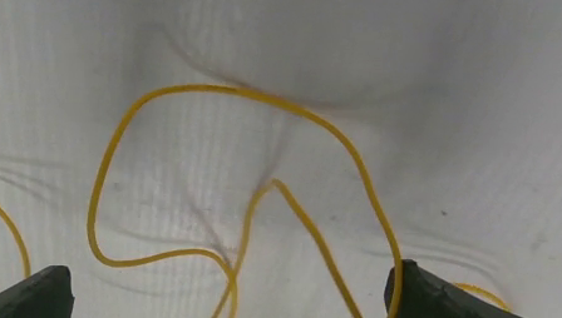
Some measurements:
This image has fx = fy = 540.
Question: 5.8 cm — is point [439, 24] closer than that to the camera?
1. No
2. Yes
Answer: 1

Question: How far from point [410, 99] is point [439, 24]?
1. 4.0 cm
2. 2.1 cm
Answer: 2

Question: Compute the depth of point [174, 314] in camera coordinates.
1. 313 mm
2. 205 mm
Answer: 2

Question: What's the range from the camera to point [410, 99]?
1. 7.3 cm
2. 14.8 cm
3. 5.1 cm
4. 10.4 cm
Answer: 2

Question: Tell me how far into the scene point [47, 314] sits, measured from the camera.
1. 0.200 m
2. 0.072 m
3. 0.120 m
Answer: 3

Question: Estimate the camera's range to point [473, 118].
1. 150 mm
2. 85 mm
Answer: 1

